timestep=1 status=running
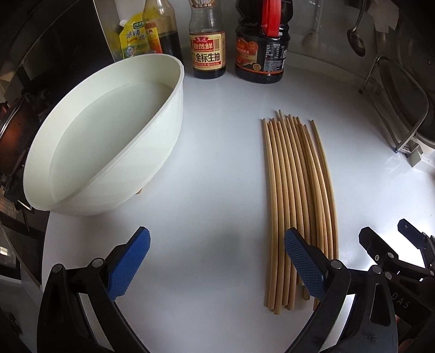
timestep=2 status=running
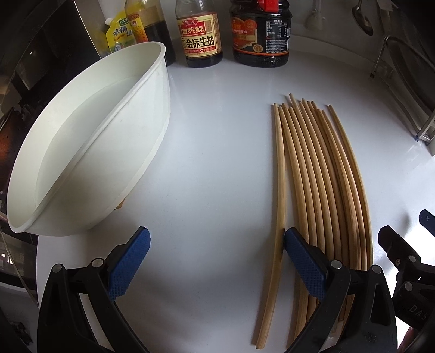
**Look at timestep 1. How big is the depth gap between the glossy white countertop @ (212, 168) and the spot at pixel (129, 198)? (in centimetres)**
about 2.9 centimeters

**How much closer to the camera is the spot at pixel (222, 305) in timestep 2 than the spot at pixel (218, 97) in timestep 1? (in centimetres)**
15.8 centimeters

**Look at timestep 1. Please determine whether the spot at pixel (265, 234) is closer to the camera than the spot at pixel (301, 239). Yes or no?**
no

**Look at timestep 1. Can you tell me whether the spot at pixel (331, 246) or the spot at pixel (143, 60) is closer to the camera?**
the spot at pixel (331, 246)

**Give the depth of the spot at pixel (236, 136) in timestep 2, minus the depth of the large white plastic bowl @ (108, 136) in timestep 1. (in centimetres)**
-3.6 centimeters

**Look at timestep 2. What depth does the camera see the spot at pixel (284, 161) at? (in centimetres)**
about 13.9 centimeters

